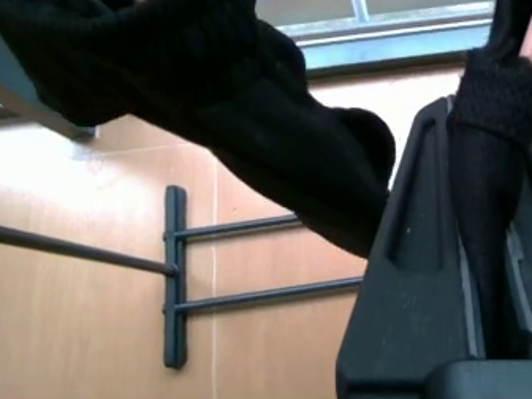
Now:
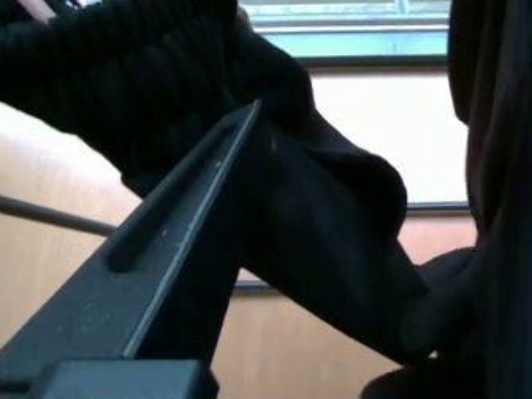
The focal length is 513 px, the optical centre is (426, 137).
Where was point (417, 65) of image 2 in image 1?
[388, 69]
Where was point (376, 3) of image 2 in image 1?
[335, 20]
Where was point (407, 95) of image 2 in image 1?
[379, 98]
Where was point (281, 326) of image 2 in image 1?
[282, 332]
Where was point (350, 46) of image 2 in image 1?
[319, 58]
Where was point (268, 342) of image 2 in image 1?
[272, 350]
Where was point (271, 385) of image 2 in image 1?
[280, 390]
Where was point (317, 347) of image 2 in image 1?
[320, 348]
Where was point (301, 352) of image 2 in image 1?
[306, 354]
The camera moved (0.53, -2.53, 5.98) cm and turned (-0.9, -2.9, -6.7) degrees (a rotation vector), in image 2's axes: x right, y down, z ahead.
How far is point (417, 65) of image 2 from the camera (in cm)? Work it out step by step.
Same point in image 1: (388, 69)
Lens distortion: small
With the camera's turn undone = (388, 69) rotated by (0.9, 2.9, 6.7) degrees = (423, 58)
Parallax in y = 58 − 65 = -7 px, too small to triangulate
Depth ≈ 130.6 cm
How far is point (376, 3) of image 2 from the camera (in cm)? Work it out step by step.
Same point in image 1: (335, 20)
Lens distortion: small
With the camera's turn undone = (335, 20) rotated by (0.9, 2.9, 6.7) degrees = (376, 4)
Parallax in y = 4 − 3 = 1 px, too small to triangulate
Depth ≈ 128.5 cm
